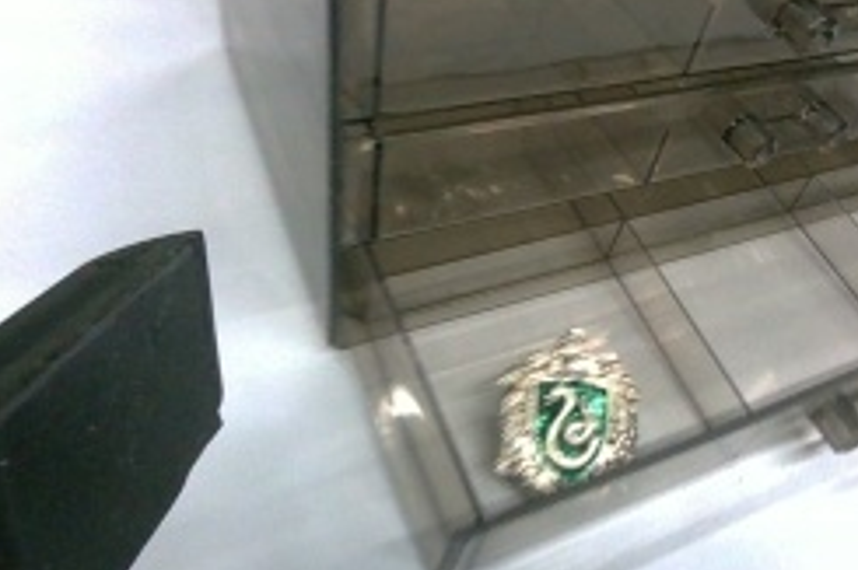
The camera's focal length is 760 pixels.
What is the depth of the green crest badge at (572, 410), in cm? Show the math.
Physical size ~ 3.5 cm
Edge pixels: (502, 410), (635, 410)
Size in the image = 635 - 502 = 133 px
Depth = focal length * physical size / size in the image = 760 * 3.5 / 133 = 20.0 cm
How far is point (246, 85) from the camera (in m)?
0.23
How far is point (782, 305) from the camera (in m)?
0.23
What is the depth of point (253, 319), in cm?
19.5
